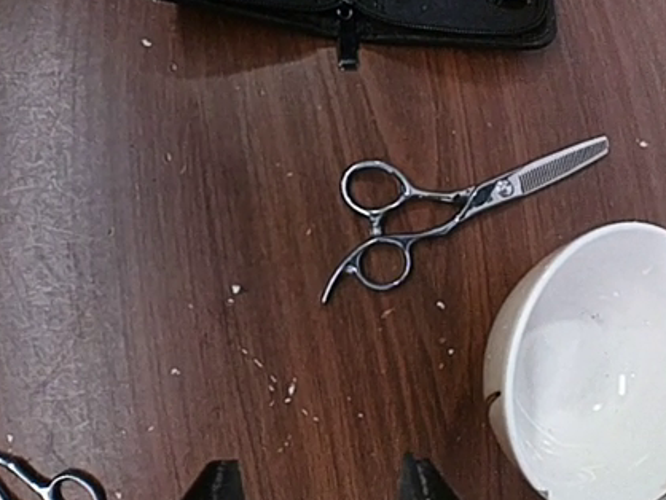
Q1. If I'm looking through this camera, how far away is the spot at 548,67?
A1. 0.259 meters

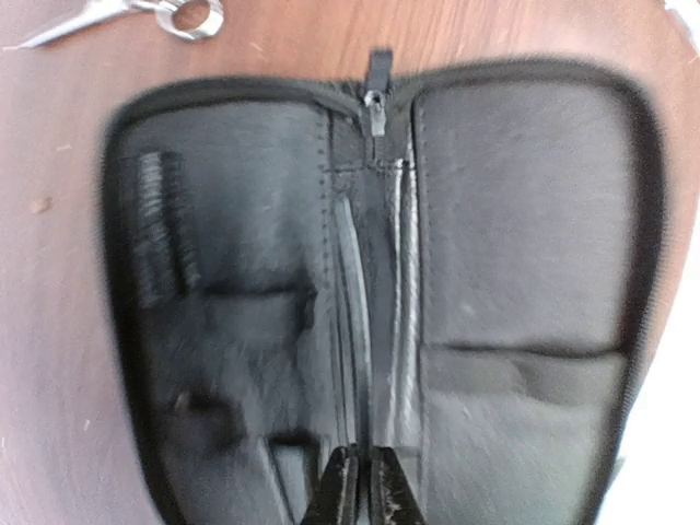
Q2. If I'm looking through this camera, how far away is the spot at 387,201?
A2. 0.127 meters

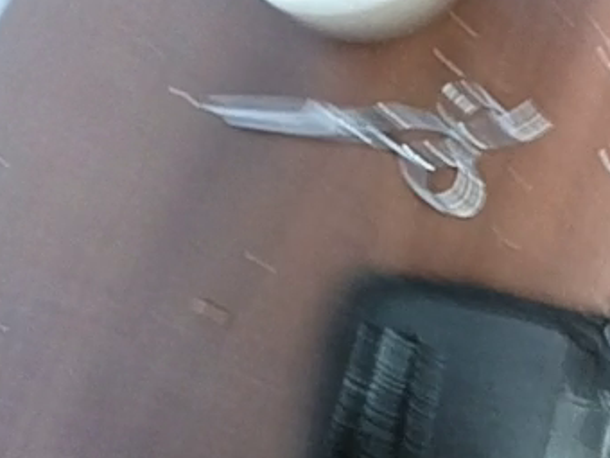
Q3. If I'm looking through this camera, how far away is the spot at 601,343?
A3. 0.208 meters

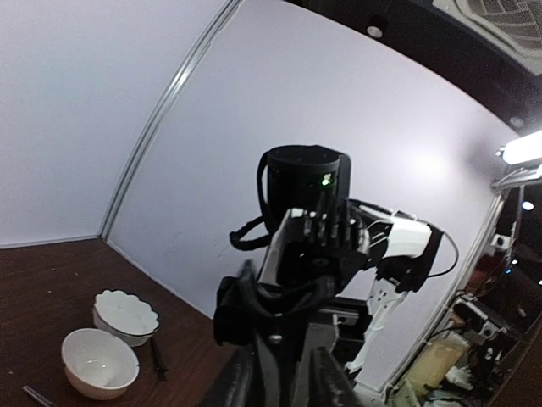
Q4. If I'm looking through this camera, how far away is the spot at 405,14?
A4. 1.915 meters

